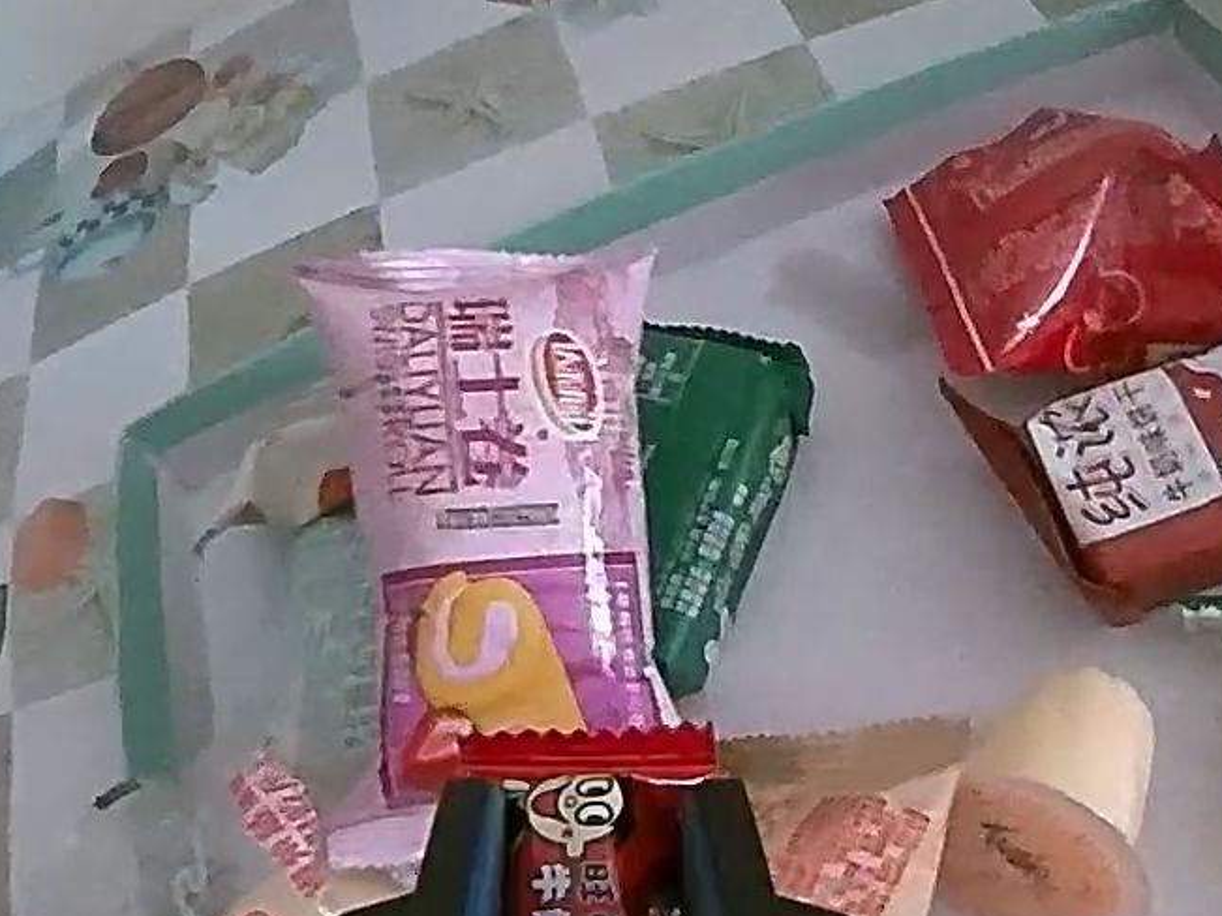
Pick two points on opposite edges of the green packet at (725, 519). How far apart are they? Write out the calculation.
True span ≈ 6.2 cm
Edges: (725, 331), (725, 633)
Span in pixels = 633 − 331 = 302 px
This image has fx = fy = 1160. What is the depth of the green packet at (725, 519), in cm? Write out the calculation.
Depth = focal length × true span / span in pixels = 1160 × 6.2 / 302 = 23.8 cm
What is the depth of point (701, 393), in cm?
23.1
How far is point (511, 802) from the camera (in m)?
0.113
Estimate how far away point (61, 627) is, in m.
0.296
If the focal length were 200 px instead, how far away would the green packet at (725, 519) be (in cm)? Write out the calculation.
Depth = focal length × true span / span in pixels = 200 × 6.2 / 302 = 4.1 cm
